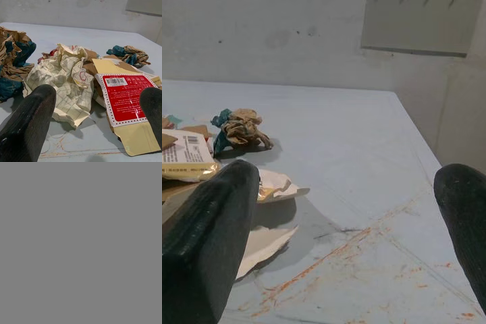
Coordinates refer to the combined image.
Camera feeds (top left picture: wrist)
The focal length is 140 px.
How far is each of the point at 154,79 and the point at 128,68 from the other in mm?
52

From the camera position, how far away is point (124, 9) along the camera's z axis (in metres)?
0.803

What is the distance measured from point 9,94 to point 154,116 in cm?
18.8

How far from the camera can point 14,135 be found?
5.7 cm

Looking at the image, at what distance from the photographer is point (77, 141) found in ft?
0.526

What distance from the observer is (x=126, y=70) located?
0.245 meters

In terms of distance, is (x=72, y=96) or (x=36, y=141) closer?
(x=36, y=141)

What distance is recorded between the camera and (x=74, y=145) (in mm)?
156

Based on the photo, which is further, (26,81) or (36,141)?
(26,81)

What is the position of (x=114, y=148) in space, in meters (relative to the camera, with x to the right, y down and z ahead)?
(0.039, 0.078, 0.157)

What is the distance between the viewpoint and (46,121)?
0.276 ft

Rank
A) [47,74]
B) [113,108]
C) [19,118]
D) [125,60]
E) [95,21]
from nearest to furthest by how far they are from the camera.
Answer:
[19,118]
[113,108]
[47,74]
[125,60]
[95,21]

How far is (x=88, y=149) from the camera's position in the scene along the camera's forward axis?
0.153m

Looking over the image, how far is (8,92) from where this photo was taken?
7.76 inches

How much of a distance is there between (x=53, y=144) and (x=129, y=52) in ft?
0.943

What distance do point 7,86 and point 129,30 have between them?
83.9 centimetres

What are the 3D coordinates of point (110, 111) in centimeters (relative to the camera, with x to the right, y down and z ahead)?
(3.9, 4.0, 17.7)

